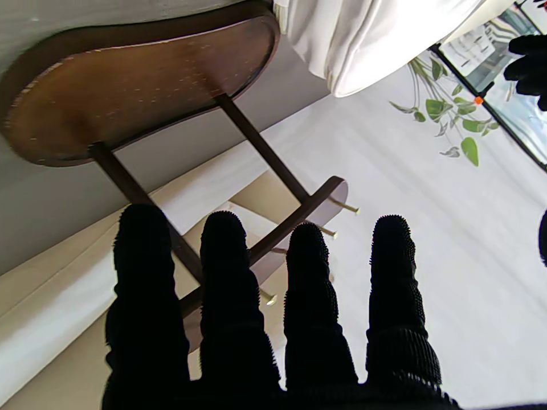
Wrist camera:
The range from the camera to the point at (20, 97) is 0.182 m.
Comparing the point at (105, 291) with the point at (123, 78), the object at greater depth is the point at (105, 291).
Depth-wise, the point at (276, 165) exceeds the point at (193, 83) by 0.043 m.
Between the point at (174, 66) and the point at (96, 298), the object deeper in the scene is the point at (96, 298).
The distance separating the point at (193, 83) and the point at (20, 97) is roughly 0.132 m.
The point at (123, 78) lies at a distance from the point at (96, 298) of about 0.330 m.
